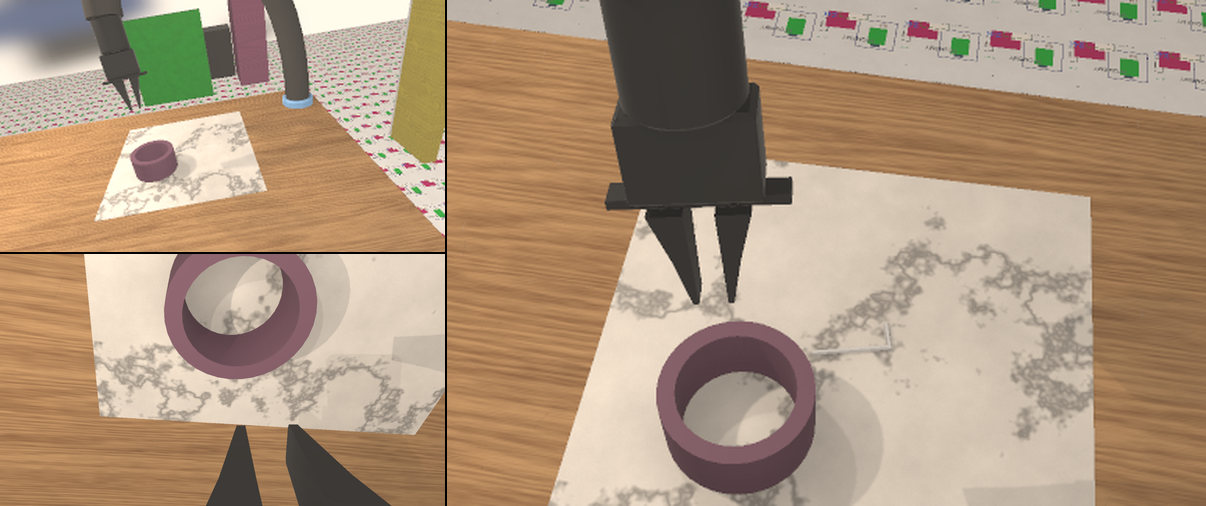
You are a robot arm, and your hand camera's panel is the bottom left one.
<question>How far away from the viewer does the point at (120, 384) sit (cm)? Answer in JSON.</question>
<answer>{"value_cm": 28.7}</answer>
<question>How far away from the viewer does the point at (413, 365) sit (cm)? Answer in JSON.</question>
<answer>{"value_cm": 29.9}</answer>
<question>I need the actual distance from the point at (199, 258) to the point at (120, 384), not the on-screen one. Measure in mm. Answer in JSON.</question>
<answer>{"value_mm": 151}</answer>
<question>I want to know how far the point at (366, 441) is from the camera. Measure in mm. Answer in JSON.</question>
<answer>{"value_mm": 358}</answer>
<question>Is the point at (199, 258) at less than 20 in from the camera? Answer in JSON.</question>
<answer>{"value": true}</answer>
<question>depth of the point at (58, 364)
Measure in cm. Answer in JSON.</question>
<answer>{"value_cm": 27.1}</answer>
